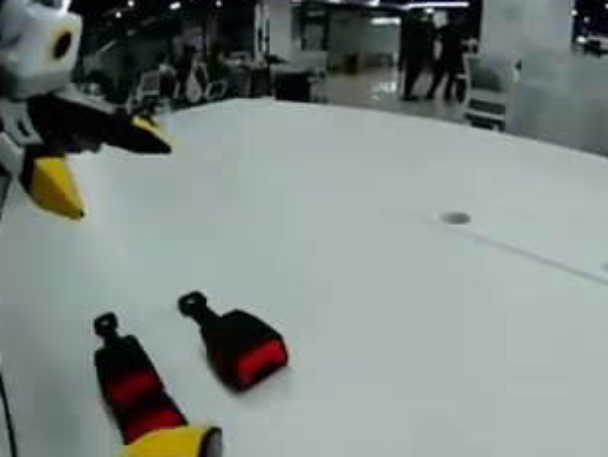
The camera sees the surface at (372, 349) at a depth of 0.33 m.
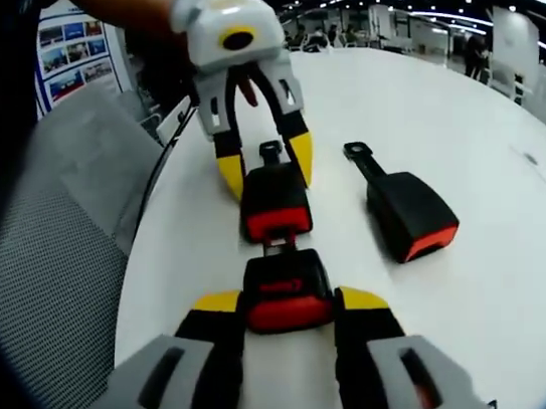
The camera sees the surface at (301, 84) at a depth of 0.48 m.
